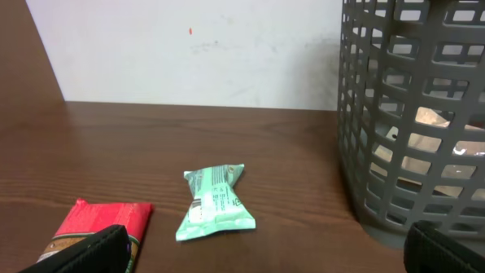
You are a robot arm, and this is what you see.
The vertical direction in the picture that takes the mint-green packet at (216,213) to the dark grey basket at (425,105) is up.
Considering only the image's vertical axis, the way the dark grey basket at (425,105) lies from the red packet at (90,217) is up.
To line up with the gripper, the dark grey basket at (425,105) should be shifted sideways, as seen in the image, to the left.
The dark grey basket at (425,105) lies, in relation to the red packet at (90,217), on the right side of it in the image.
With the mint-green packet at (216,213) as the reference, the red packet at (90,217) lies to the left in the picture.
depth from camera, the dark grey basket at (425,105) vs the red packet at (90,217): closer
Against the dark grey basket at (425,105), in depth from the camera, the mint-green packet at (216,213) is farther.
